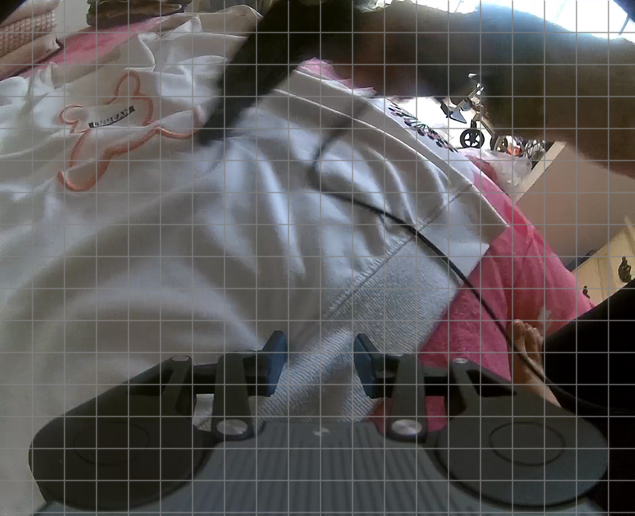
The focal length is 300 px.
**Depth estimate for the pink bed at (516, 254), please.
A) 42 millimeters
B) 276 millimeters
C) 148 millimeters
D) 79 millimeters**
B

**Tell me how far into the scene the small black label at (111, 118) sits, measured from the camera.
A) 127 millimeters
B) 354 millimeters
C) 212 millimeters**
C

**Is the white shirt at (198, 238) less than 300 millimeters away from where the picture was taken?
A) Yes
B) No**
A

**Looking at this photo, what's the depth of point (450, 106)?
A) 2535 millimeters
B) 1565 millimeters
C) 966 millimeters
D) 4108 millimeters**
B

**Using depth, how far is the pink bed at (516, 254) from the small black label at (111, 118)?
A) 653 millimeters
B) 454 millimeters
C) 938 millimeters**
B

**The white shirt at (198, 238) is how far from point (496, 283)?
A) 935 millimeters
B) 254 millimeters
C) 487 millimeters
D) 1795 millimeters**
B

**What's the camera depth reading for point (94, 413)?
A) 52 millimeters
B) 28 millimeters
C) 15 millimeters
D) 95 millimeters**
A

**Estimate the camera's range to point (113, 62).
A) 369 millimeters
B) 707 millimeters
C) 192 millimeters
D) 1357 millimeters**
C

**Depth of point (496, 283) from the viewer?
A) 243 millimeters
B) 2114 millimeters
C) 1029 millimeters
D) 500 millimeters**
A

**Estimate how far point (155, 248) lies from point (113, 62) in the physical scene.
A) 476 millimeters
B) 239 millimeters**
B

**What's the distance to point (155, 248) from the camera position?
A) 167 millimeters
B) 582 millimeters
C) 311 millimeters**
A

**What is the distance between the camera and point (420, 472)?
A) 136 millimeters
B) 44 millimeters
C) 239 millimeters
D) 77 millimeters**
B

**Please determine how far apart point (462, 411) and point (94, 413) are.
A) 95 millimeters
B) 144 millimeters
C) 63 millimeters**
A

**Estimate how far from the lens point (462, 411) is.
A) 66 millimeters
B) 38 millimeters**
A

